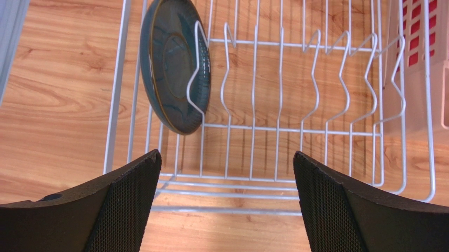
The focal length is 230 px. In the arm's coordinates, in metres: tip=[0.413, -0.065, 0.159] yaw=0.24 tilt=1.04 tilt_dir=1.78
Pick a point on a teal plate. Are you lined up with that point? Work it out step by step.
Teal plate: pixel (174, 63)
Where the gripper would land if it went straight down: (222, 161)
Offset right in the picture ~ -0.049 m
Offset up in the picture ~ 0.091 m
Picture right, in the arm's axes = (cos(yaw), sin(yaw)) = (cos(0.24), sin(0.24)) = (0.971, 0.238)
Picture up, in the arm's axes = (-sin(yaw), cos(yaw)) = (-0.238, 0.971)
Move = offset right * picture right + offset up * picture up = -0.049 * (0.971, 0.238) + 0.091 * (-0.238, 0.971) = (-0.069, 0.077) m
New position = tip + move = (0.413, -0.065) + (-0.069, 0.077) = (0.344, 0.012) m
Length of the move = sqrt((-0.069)**2 + 0.077**2) = 0.103 m
Lined up (within 0.02 m)? 0.103 >= 0.02, so no
